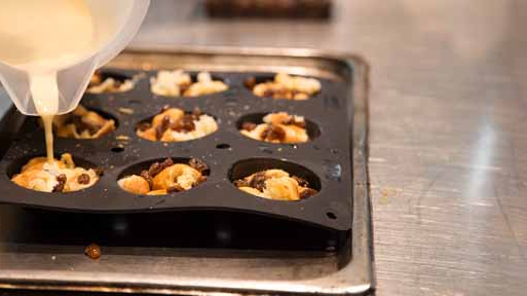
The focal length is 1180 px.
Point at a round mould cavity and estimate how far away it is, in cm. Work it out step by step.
Position in the image: (27, 158)
Endpoints: (7, 167), (99, 168)
Size in the image = √((99 − 7)² + (168 − 167)²) = 92 px
True size ≈ 7.0 cm
Depth = focal length × true size / size in the image = 1180 × 7.0 / 92 = 89.8 cm
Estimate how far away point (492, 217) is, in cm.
88.8
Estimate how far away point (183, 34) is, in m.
1.271
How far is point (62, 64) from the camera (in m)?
0.900
